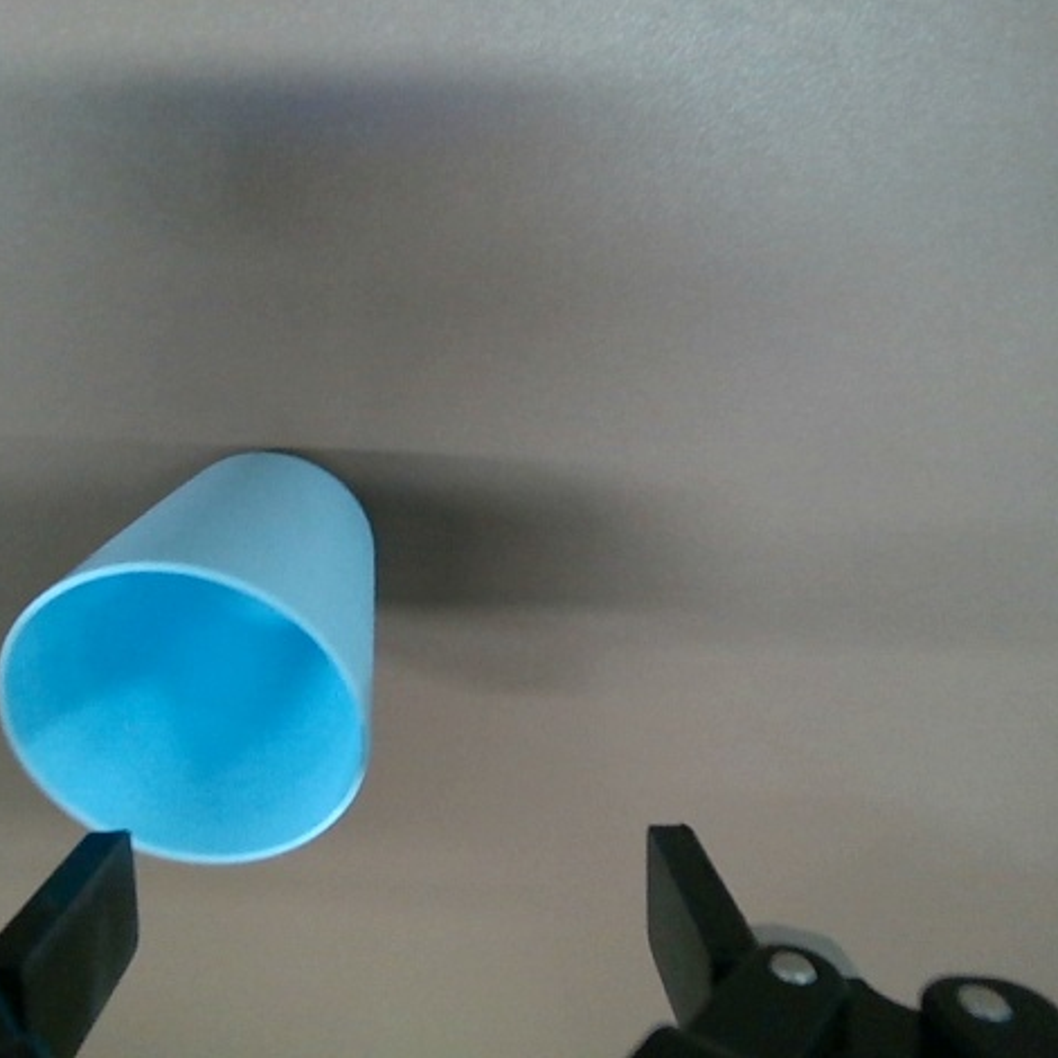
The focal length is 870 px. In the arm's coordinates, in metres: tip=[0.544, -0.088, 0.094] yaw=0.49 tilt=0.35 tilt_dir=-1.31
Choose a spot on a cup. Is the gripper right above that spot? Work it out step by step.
Cup: pixel (210, 698)
Where the gripper would land: (437, 575)
Gap right in the picture ≈ -0.057 m
Gap up in the picture ≈ -0.015 m
Picture right, in the arm's axes = (cos(yaw), sin(yaw)) = (cos(0.49), sin(0.49)) = (0.882, 0.471)
Picture up, in the arm's axes = (-sin(yaw), cos(yaw)) = (-0.471, 0.882)
Move = gap right · picture right + gap up · picture up = -0.057 · (0.882, 0.471) + (-0.015) · (-0.471, 0.882) = (-0.043, -0.040) m
Goal = tip + move = (0.544, -0.088) + (-0.043, -0.040) = (0.501, -0.128) m
Distance to move = √((-0.043)² + (-0.040)²) = 0.059 m
Lined up (within 0.02 m)? 0.059 ≥ 0.02, so no
